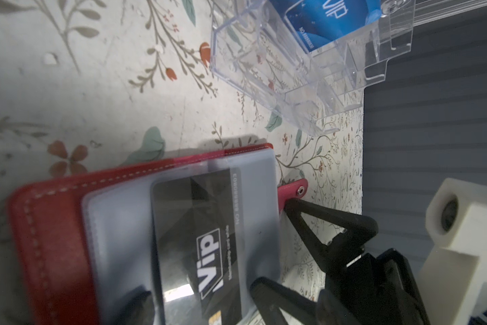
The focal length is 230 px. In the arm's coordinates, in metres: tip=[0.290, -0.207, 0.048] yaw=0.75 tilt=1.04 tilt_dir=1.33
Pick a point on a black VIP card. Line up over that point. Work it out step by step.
Black VIP card: pixel (193, 201)
Where the gripper would land: (196, 287)
Error right in the image: about -0.002 m
Error up in the image: about 0.039 m
Image right, in the arm's axes = (cos(yaw), sin(yaw)) = (cos(0.75), sin(0.75)) = (0.732, 0.682)
Image up, in the arm's axes = (-sin(yaw), cos(yaw)) = (-0.682, 0.732)
Move = error right * image right + error up * image up = -0.002 * (0.732, 0.682) + 0.039 * (-0.682, 0.732) = (-0.028, 0.027) m
Target = tip + move = (0.290, -0.207) + (-0.028, 0.027) = (0.262, -0.180) m
Distance to move = sqrt((-0.028)^2 + 0.027^2) = 0.039 m
Lined up before moving (within 0.02 m)? 0.039 >= 0.02, so no
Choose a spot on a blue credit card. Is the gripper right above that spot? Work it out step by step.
Blue credit card: pixel (329, 6)
Where the gripper would land: (196, 287)
Error right in the image: about 0.073 m
Error up in the image: about 0.150 m
Image right, in the arm's axes = (cos(yaw), sin(yaw)) = (cos(0.75), sin(0.75)) = (0.732, 0.682)
Image up, in the arm's axes = (-sin(yaw), cos(yaw)) = (-0.682, 0.732)
Move = error right * image right + error up * image up = 0.073 * (0.732, 0.682) + 0.150 * (-0.682, 0.732) = (-0.049, 0.160) m
Target = tip + move = (0.290, -0.207) + (-0.049, 0.160) = (0.241, -0.047) m
Distance to move = sqrt((-0.049)^2 + 0.160^2) = 0.167 m
Lined up (within 0.02 m)? 0.167 >= 0.02, so no
